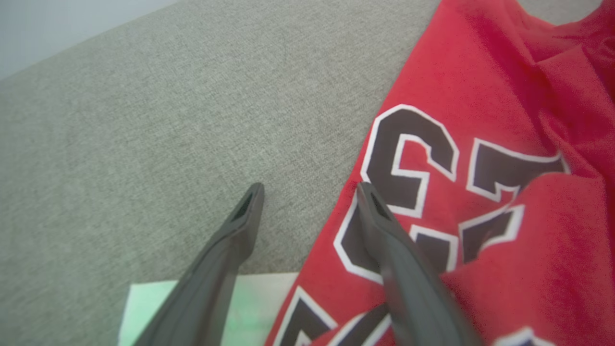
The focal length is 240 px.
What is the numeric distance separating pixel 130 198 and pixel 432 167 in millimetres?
134

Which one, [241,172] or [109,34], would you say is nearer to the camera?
[241,172]

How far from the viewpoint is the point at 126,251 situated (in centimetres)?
9.1

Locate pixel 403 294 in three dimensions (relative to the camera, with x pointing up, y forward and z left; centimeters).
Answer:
(-3.0, 6.3, -2.6)

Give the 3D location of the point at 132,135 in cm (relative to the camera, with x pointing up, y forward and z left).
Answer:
(2.5, 11.4, 8.9)

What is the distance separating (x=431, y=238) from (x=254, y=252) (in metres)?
0.070

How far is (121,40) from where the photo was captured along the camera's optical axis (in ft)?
0.493

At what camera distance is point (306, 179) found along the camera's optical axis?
10.6 centimetres

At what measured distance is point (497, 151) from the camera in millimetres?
109

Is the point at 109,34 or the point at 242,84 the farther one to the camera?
the point at 109,34

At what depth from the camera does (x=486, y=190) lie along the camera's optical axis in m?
0.101

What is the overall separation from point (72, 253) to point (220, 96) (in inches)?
3.82

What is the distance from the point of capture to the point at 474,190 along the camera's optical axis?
101 mm

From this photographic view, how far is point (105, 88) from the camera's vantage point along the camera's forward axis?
0.129m

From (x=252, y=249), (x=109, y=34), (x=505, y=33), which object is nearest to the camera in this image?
(x=252, y=249)

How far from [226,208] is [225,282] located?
0.126ft

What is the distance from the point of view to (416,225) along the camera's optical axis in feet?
0.298

